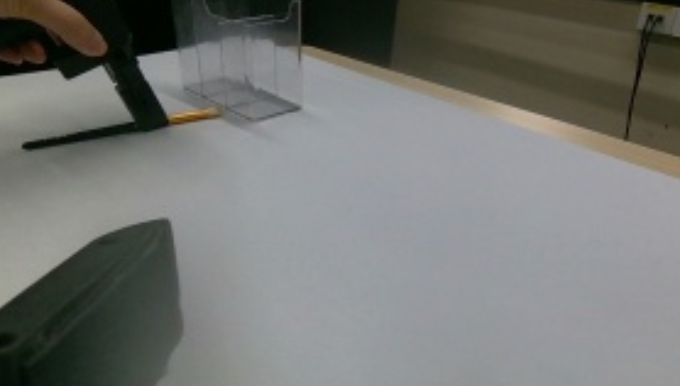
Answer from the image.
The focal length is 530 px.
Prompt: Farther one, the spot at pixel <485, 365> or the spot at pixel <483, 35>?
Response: The spot at pixel <483, 35>.

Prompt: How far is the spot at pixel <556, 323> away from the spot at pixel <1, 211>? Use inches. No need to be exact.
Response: 13 inches.

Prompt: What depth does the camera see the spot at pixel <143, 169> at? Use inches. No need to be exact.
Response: 16 inches.

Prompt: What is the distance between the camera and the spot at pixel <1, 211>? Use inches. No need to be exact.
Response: 14 inches.

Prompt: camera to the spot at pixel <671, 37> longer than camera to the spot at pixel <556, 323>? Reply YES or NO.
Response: YES.

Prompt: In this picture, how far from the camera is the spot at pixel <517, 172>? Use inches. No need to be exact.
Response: 16 inches.

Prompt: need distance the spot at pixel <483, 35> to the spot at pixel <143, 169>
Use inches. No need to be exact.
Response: 58 inches.

